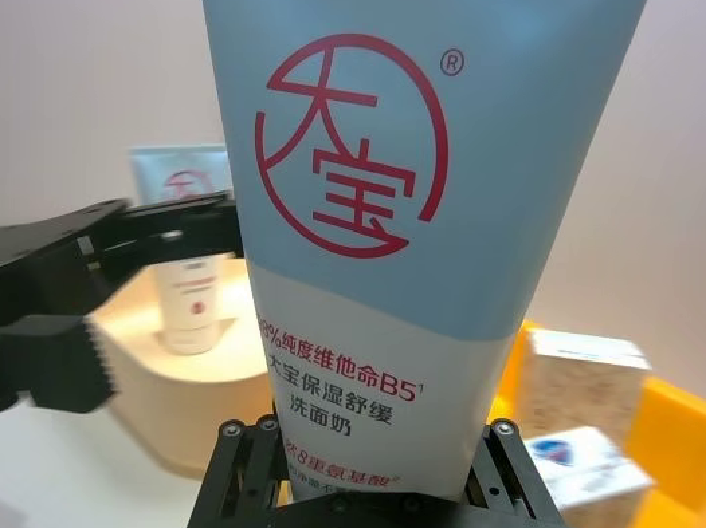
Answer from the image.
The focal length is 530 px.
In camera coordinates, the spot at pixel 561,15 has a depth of 68 mm.
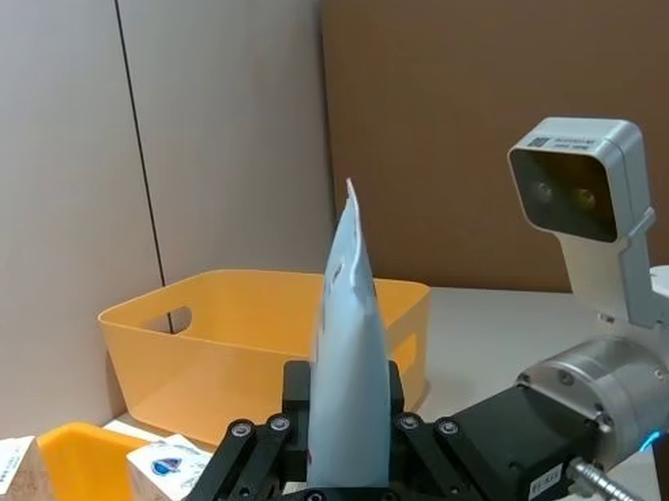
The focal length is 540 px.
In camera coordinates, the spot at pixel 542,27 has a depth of 748 mm.
